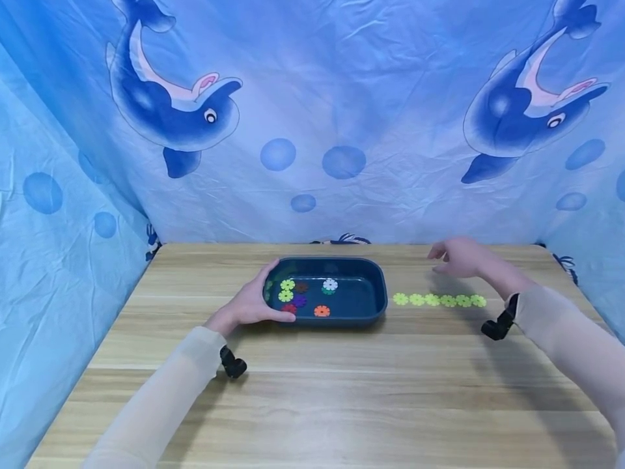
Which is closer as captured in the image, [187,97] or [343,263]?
[187,97]

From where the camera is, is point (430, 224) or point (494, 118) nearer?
point (494, 118)

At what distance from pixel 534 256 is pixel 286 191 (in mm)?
649

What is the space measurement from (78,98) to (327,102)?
45.8 cm

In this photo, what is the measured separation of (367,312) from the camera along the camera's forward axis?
2.065 feet

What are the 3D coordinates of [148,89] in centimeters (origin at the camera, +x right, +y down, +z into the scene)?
(-27.8, -27.5, 51.9)

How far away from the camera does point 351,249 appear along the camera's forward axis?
78.2cm

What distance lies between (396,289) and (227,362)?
15.00 inches

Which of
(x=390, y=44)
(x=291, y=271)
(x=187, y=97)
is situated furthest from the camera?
(x=291, y=271)

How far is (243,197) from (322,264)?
0.251 m

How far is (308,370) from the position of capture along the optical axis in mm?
547

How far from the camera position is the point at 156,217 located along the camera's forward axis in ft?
2.511

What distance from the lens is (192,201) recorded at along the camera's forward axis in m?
0.710

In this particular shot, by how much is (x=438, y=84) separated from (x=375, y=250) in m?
0.434

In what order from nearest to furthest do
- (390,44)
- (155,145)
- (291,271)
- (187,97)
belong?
(390,44)
(187,97)
(155,145)
(291,271)

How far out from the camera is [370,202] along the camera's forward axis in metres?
0.686

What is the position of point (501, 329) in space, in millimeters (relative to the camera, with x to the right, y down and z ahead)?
(280, 156, 442)

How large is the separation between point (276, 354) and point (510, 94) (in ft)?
2.168

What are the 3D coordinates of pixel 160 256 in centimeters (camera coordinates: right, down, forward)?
(-39.0, 6.4, 78.3)

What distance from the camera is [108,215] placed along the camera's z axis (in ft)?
2.115

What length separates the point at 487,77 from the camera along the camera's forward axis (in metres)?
0.486

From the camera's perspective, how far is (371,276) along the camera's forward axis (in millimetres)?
693
